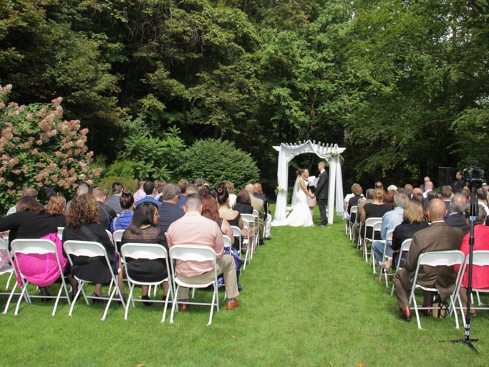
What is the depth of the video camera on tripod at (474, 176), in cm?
440.6
